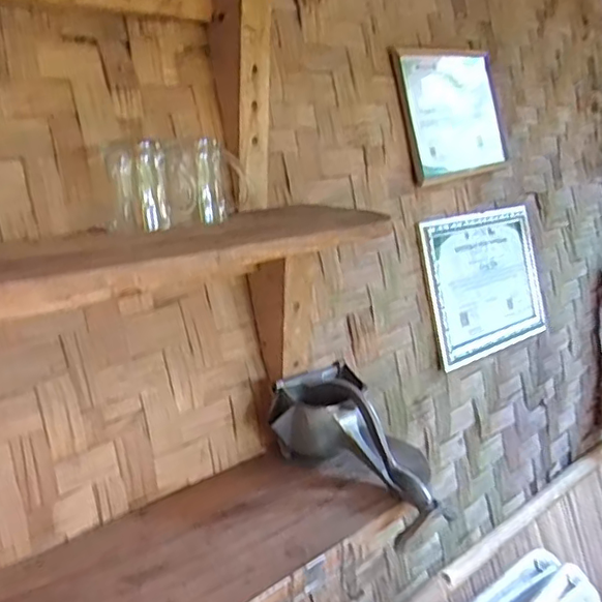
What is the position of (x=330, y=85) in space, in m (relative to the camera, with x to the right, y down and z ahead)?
(0.044, -0.323, 0.907)

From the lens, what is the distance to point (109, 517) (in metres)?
0.654

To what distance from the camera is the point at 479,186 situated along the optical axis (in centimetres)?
115.1

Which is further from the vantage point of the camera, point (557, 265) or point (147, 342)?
point (557, 265)

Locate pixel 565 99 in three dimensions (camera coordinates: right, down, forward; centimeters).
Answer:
(62.4, -47.5, 142.8)

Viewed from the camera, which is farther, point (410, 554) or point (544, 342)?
point (544, 342)

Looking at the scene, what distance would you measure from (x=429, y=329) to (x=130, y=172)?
577 mm

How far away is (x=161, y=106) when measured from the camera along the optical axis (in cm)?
71.9

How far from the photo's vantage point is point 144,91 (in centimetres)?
70.3

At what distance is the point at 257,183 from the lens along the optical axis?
0.782 metres

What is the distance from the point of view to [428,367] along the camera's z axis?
1.017 meters

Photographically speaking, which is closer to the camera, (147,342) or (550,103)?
(147,342)

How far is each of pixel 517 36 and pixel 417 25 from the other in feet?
1.096

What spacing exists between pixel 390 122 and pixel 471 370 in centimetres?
46.4

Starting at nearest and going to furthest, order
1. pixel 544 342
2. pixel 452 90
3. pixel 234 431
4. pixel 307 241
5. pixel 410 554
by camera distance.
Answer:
pixel 307 241 < pixel 234 431 < pixel 410 554 < pixel 452 90 < pixel 544 342

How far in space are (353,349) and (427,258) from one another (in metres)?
0.238

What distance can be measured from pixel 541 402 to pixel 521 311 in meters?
0.206

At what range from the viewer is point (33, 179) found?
2.042ft

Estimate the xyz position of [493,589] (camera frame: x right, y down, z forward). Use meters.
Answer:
(0.326, 0.486, 1.020)

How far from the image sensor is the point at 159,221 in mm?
648

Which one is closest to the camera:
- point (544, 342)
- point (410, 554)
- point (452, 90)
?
point (410, 554)

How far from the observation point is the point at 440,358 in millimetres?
1037

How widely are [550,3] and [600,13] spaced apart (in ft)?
0.815
